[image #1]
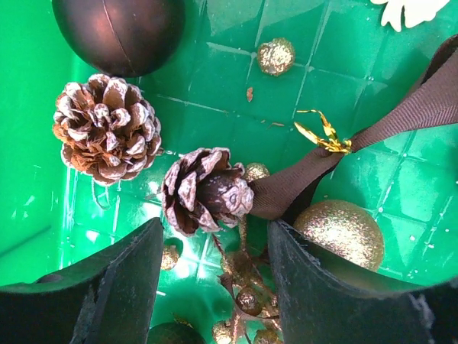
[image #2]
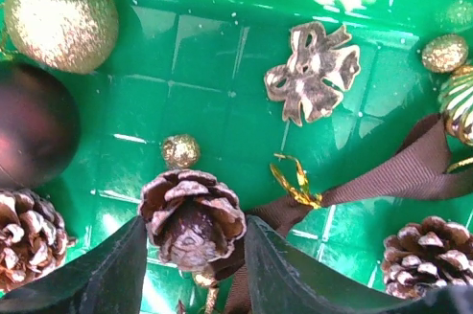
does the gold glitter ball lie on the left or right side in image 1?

right

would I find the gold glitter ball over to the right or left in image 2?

left

